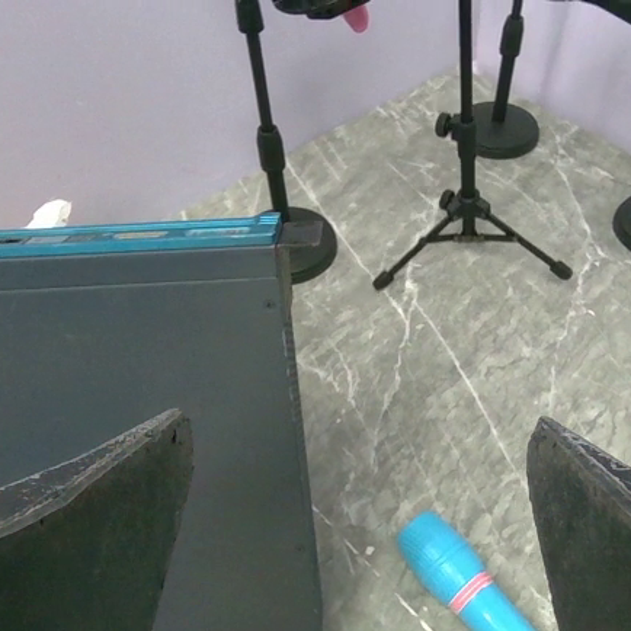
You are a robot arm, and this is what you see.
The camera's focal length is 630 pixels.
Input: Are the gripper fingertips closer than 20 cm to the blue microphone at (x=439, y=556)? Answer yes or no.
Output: No
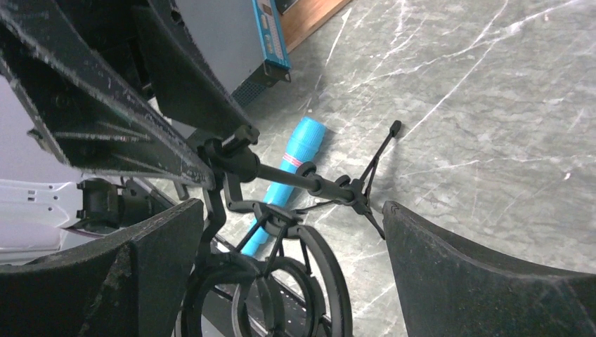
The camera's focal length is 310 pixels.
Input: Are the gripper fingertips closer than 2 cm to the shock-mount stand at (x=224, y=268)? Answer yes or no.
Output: No
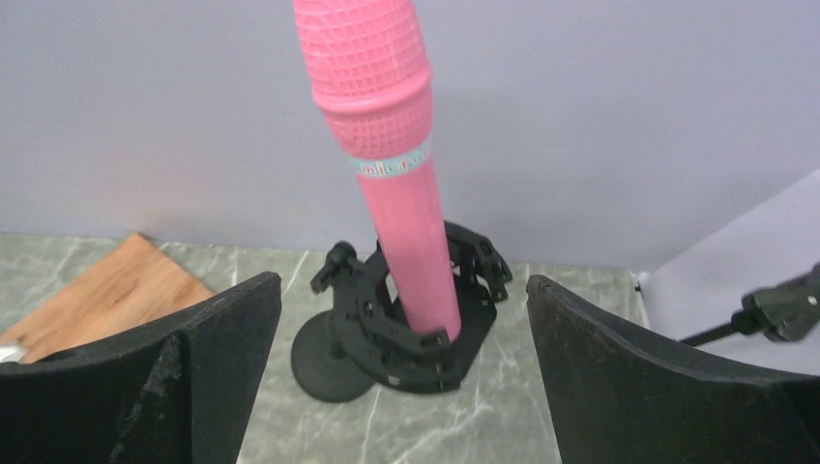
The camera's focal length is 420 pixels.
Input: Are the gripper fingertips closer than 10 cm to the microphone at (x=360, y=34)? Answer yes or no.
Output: Yes
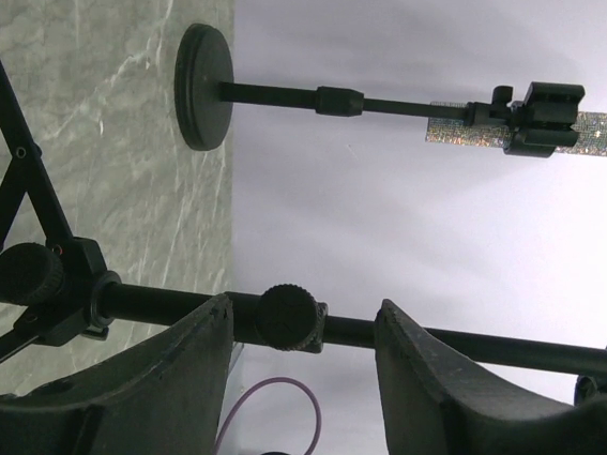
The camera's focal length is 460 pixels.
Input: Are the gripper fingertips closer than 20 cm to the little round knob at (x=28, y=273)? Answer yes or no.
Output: Yes
